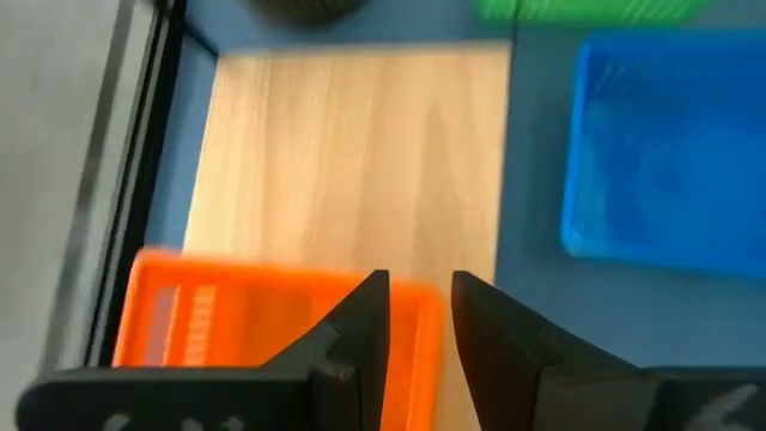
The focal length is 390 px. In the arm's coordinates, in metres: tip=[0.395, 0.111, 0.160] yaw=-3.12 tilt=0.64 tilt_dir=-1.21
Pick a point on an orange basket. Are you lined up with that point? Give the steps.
Orange basket: at (275, 323)
Spot straight below the gripper: (458, 304)
Offset right in the picture: about -0.108 m
Offset up in the picture: about -0.012 m
Picture right, in the arm's axes = (cos(yaw), sin(yaw)) = (cos(-3.12), sin(-3.12)) = (-1.000, -0.022)
Picture up, in the arm's axes = (-sin(yaw), cos(yaw)) = (0.022, -1.000)
Move = offset right * picture right + offset up * picture up = -0.108 * (-1.000, -0.022) + (-0.012) * (0.022, -1.000) = (0.108, 0.014) m
New position = tip + move = (0.395, 0.111) + (0.108, 0.014) = (0.503, 0.125) m
Distance to move = sqrt(0.108^2 + 0.014^2) = 0.109 m
Lined up (within 0.02 m)? 0.109 >= 0.02, so no
